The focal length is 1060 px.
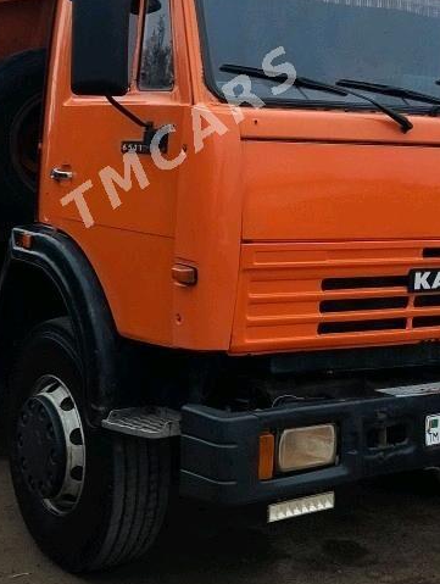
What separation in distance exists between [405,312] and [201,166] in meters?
0.95

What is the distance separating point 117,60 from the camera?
3.56m

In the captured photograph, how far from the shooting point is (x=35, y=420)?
4.38 m

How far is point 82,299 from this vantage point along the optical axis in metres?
3.98

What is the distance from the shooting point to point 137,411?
387 cm

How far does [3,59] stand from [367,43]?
2.31 meters

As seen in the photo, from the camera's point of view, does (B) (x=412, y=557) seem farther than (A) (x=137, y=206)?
Yes

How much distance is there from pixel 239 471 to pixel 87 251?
1.18 m

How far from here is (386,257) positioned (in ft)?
12.1

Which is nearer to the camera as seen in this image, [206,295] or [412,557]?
[206,295]

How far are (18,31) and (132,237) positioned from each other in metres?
2.23

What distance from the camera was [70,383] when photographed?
167 inches

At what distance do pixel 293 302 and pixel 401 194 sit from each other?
1.82 ft

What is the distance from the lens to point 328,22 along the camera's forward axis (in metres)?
3.84

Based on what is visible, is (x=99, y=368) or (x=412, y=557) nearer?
(x=99, y=368)

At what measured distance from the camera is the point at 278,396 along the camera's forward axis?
146 inches

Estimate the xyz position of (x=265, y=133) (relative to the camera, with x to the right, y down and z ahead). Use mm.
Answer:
(147, -516, 3425)

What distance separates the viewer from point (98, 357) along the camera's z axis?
3.85m

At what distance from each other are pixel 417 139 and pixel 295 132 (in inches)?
19.7

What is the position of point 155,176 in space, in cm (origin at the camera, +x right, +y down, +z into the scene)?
(-22, -40, 365)

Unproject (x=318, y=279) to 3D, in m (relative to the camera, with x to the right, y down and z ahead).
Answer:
(0.33, -0.04, 3.59)
